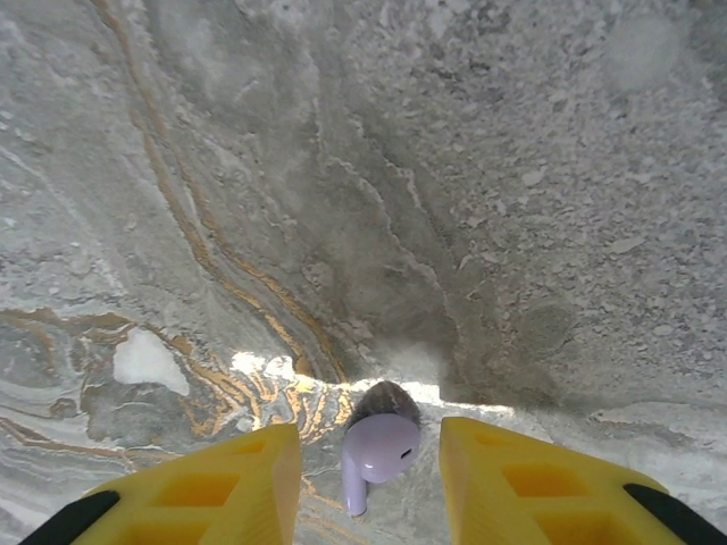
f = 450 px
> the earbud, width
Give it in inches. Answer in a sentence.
The span of the earbud from edge to edge is 0.6 inches.
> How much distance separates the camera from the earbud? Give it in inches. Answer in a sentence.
The distance from the camera to the earbud comes out to 4.0 inches.
